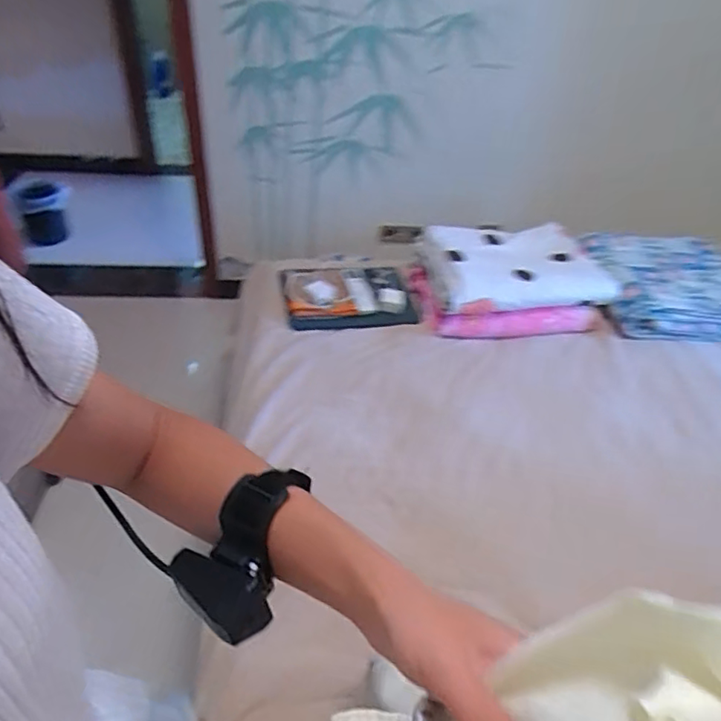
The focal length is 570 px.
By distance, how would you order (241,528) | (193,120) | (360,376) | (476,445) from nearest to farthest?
1. (241,528)
2. (476,445)
3. (360,376)
4. (193,120)

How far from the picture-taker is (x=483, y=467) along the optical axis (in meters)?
1.129

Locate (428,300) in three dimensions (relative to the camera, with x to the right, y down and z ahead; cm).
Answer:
(17.5, -15.4, 146.6)

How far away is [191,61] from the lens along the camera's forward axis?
196.5 cm

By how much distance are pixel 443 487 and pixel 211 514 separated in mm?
776

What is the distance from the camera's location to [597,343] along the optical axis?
1.378 m

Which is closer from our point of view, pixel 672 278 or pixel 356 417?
pixel 356 417

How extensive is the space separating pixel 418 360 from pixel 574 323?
16.35 inches

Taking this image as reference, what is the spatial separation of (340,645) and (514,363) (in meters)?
0.742

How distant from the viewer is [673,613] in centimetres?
20.1

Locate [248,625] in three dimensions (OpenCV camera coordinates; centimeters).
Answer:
(-6.3, 15.0, 32.3)

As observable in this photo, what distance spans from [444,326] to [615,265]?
1.744 ft

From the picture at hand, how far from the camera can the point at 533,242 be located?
5.069ft

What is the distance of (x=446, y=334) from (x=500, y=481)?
42.6 centimetres

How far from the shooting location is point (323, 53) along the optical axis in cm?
190.3

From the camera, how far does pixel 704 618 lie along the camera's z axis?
0.634 ft

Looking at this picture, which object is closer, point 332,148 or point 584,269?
point 584,269

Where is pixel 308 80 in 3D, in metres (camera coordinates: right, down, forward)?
(-0.168, -0.897, 1.827)

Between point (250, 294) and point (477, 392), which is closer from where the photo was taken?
point (477, 392)

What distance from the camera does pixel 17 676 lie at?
219mm

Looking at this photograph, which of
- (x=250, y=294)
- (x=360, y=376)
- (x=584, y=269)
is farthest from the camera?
(x=250, y=294)

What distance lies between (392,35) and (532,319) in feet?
3.567

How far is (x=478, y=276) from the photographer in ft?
4.595
